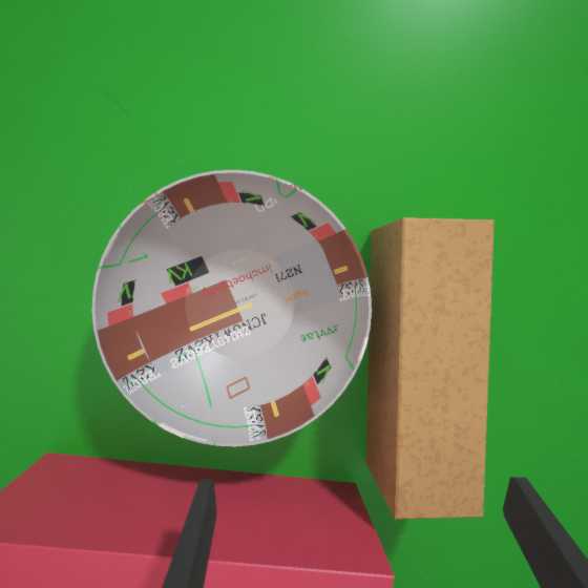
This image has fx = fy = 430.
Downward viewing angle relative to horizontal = 85 deg
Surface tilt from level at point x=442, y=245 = 0 deg
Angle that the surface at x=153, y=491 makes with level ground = 90 deg
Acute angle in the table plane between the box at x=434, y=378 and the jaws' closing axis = 89 deg
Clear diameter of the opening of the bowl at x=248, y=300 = 10.8 cm
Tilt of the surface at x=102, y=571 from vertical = 90 deg
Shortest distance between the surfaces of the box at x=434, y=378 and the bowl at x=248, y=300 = 0.9 cm
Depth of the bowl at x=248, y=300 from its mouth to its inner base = 3.6 cm
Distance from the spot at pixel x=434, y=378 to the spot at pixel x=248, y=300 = 9.1 cm
